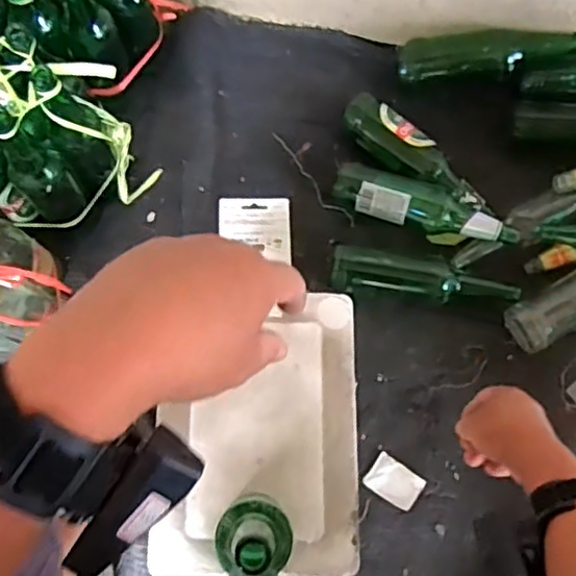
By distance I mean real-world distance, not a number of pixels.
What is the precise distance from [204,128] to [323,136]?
180mm

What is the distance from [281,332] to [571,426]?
1.415ft

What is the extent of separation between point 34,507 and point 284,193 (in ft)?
2.393

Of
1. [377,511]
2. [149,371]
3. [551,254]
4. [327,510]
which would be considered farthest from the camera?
[551,254]

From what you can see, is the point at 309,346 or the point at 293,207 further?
the point at 293,207

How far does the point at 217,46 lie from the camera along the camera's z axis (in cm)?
99.5

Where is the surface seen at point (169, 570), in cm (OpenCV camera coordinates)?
(-12.6, 30.0, 68.0)

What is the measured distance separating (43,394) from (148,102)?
30.44 inches

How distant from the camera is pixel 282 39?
3.307 ft

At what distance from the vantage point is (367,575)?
0.812 metres

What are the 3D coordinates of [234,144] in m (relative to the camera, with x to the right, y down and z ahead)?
(-0.080, -0.216, 0.954)

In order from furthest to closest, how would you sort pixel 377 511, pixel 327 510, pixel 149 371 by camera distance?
pixel 377 511 > pixel 327 510 > pixel 149 371

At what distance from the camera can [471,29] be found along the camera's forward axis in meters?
0.959

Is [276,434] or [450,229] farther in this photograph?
[450,229]

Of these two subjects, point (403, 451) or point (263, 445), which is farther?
point (403, 451)

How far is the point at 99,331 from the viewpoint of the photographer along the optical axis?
0.275 metres

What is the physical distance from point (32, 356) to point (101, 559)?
0.099m

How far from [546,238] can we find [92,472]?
775 mm

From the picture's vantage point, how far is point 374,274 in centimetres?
88.4

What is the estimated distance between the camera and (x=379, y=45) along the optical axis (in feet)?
3.205

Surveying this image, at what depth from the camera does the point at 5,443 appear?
0.252 metres

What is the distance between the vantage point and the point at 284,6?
0.984m

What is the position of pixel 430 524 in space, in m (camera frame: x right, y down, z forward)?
(0.185, 0.307, 0.833)
